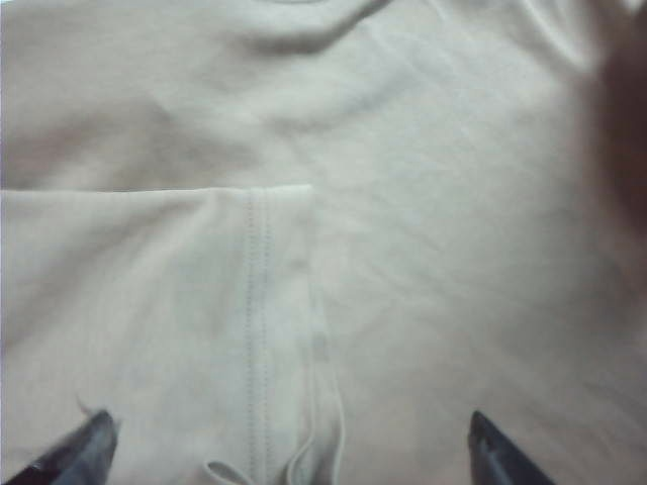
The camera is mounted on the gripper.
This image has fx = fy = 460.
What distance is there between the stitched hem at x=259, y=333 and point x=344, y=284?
41 mm
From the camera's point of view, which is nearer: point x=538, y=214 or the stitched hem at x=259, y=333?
the stitched hem at x=259, y=333
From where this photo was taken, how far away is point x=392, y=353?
195 mm
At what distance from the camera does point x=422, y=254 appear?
208 mm
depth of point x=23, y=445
140 mm
